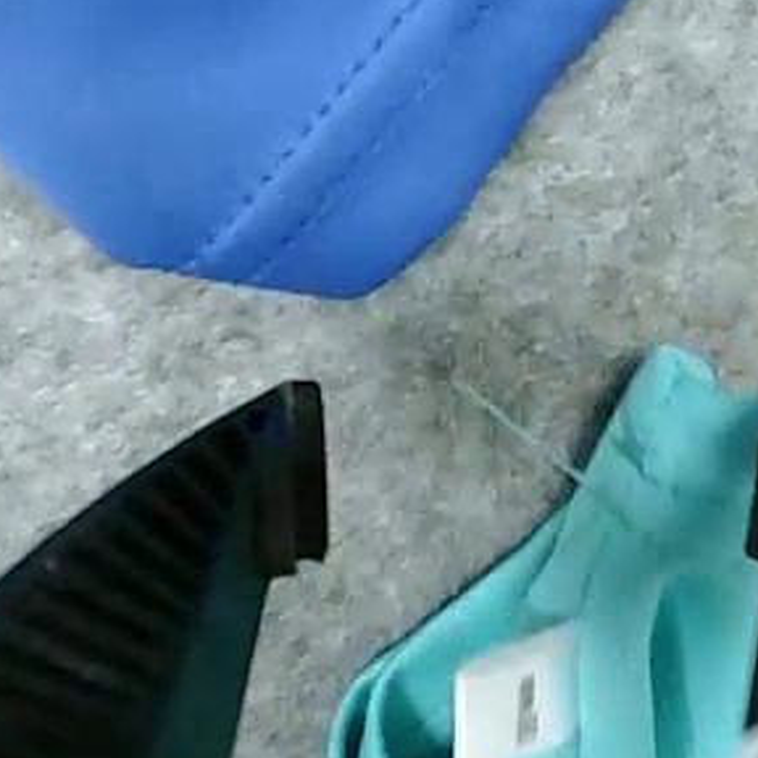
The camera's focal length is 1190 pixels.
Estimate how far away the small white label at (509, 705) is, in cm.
15.1
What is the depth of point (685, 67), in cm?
12.7
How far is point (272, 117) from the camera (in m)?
0.112
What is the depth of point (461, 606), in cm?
14.9
